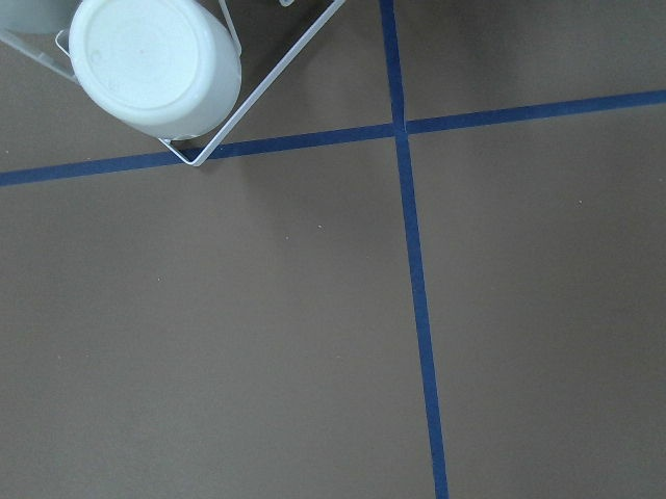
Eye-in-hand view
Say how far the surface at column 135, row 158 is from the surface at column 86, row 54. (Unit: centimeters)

approx. 17.1 cm

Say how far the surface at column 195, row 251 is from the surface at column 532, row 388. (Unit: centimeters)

approx. 27.4 cm

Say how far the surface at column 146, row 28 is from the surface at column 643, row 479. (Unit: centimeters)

approx. 44.8 cm

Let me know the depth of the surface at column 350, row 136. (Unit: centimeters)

approx. 35.3 cm

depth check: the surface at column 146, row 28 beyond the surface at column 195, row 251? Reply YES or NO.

NO

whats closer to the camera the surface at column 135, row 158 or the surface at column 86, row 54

the surface at column 86, row 54

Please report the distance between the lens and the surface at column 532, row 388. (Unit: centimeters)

approx. 36.6 cm

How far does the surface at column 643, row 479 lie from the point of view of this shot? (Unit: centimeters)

approx. 37.1 cm

